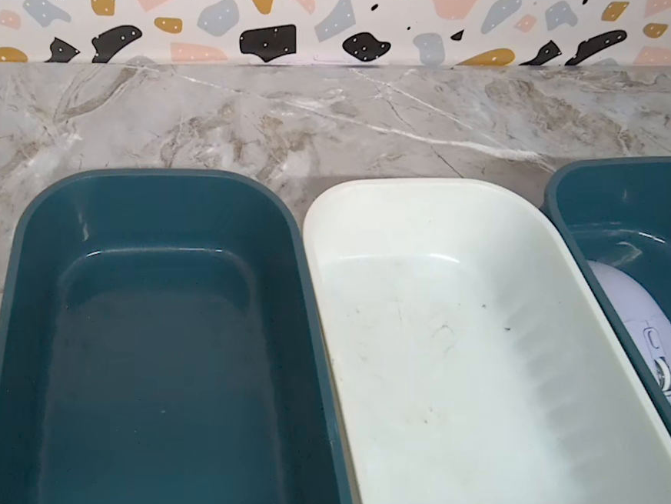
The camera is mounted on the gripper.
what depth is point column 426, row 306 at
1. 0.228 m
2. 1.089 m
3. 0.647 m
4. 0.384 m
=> 4
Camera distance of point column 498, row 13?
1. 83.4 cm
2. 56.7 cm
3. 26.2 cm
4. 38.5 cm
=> 2
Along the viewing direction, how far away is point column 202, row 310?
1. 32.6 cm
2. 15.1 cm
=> 1
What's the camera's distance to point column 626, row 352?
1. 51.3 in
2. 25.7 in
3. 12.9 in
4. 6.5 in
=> 3
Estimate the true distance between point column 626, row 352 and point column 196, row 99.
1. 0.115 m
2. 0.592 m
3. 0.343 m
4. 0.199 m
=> 3
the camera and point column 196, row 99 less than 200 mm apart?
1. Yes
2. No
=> 2
